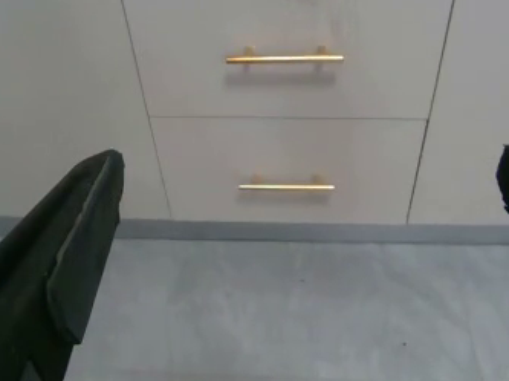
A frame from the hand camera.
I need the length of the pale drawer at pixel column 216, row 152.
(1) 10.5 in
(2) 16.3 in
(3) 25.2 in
(2) 16.3 in
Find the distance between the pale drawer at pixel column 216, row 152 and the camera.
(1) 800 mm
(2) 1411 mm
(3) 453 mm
(1) 800 mm
